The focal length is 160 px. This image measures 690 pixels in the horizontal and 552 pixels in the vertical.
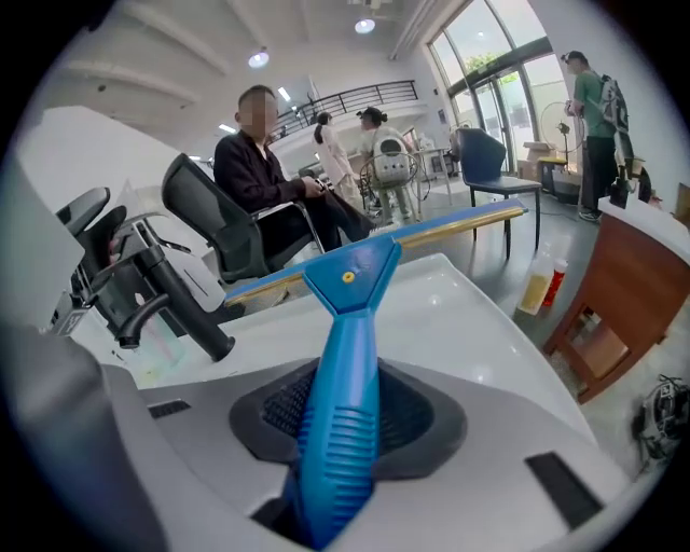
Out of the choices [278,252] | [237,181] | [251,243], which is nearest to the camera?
[237,181]

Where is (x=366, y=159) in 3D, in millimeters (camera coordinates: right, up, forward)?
(171, 1170, 1375)

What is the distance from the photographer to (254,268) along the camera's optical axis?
680 millimetres

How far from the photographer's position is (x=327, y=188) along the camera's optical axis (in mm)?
886

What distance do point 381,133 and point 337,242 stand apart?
1.18 metres

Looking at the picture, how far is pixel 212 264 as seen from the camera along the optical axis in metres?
2.05

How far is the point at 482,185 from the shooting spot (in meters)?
0.78

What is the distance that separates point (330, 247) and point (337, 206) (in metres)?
0.32

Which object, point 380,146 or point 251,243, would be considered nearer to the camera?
point 251,243

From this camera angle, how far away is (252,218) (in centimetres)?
58.2

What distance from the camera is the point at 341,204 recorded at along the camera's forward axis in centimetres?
94.6

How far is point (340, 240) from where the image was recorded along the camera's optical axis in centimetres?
120.2

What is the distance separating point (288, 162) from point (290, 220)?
5.97 metres

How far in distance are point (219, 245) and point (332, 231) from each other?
0.72 meters

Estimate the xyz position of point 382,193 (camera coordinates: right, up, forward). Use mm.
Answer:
(431, 1095, 1924)

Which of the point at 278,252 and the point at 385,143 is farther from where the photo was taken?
the point at 385,143

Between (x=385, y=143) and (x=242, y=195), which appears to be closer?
(x=242, y=195)

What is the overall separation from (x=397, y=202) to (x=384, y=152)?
849 millimetres

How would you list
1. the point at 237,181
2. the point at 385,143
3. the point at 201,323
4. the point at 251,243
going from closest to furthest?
the point at 201,323 < the point at 237,181 < the point at 251,243 < the point at 385,143

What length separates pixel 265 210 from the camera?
629 millimetres

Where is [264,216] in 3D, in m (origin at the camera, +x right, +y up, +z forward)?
(-0.361, 0.273, 0.636)

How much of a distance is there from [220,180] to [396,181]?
140.1 cm

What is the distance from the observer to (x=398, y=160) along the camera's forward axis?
3.990ft
